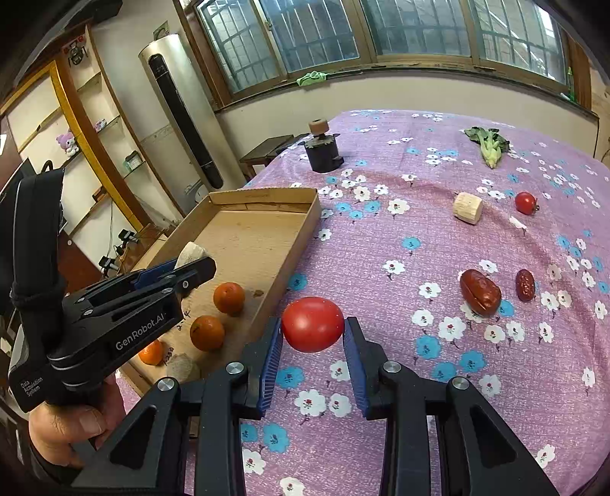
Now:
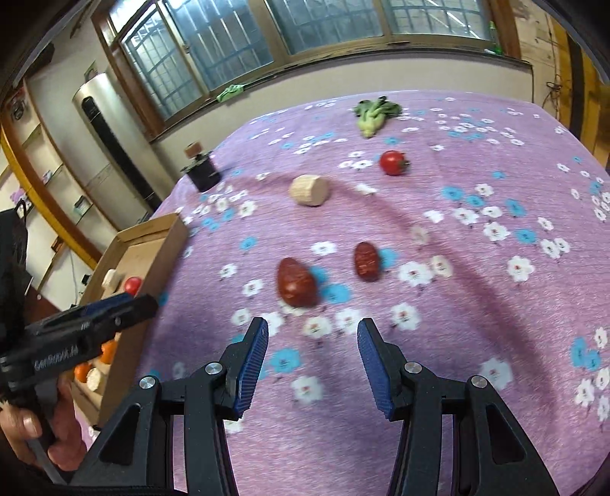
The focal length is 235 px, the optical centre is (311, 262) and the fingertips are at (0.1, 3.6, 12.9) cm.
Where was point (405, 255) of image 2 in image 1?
[543, 286]
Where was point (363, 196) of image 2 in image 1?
[515, 228]
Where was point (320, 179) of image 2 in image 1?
[481, 201]
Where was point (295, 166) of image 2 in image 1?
[432, 176]
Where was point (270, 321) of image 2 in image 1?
[455, 325]
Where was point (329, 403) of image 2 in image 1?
[505, 396]
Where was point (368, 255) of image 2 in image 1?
[530, 281]
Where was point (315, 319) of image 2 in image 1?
[492, 327]
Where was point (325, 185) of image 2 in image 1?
[481, 208]
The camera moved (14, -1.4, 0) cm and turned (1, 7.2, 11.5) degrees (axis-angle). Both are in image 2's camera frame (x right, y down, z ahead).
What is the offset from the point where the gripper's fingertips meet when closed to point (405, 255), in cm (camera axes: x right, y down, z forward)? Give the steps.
Match in image 1: (543, 286)
Lens distortion: too large to triangulate
Depth ≈ 17.6 cm
Right of the camera ≈ 7.5 cm
Down from the camera ≈ -0.6 cm
From the fingertips = (right, down, depth) - fingertips = (7.5, -0.6, 17.6) - (0.1, 3.6, 12.9) = (7.4, -4.2, 4.7) cm
Between the fingers? no
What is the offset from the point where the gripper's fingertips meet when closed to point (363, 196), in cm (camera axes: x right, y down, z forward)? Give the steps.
Match in image 1: (515, 228)
Lens distortion: too large to triangulate
Depth ≈ 21.3 cm
Right of the camera ≈ 5.0 cm
Down from the camera ≈ -6.3 cm
From the fingertips = (right, down, depth) - fingertips = (5.0, -6.3, 21.3) - (0.1, 3.6, 12.9) = (4.9, -9.9, 8.4) cm
Between the fingers? no
